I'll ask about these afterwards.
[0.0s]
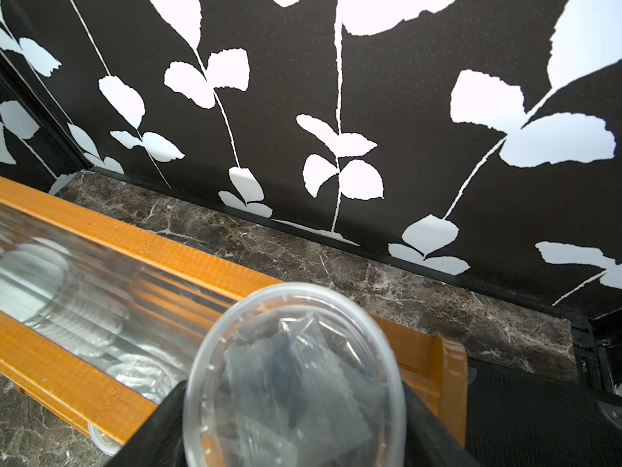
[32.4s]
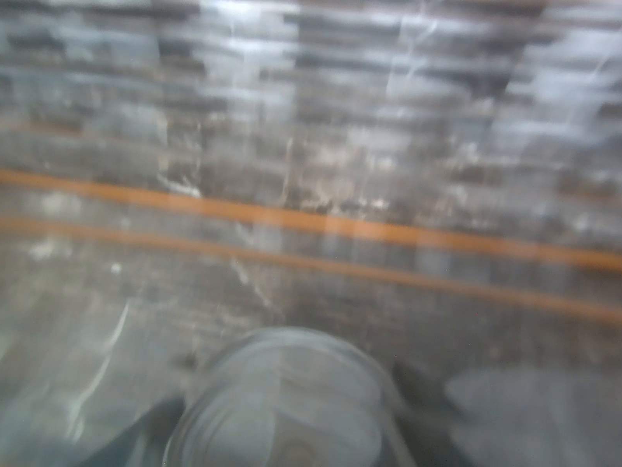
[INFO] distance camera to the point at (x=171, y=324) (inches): 6.3
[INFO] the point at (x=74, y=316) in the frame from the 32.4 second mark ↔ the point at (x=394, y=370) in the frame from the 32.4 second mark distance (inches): 8.2
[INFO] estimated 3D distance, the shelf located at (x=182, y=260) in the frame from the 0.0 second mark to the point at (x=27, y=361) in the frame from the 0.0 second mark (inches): 3.9
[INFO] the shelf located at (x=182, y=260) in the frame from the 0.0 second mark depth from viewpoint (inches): 6.9
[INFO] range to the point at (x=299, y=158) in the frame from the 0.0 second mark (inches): 17.4
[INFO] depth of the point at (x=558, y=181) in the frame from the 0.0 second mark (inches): 13.2
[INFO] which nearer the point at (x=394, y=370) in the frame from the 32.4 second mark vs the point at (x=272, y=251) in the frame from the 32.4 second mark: point at (x=394, y=370) in the frame from the 32.4 second mark
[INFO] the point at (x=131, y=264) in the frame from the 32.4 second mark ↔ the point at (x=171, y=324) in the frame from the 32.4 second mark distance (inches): 2.1
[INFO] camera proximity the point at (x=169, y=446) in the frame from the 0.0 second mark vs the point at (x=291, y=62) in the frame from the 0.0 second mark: point at (x=169, y=446) in the frame from the 0.0 second mark
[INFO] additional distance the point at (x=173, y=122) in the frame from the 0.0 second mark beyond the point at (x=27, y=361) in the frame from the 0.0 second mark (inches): 13.4
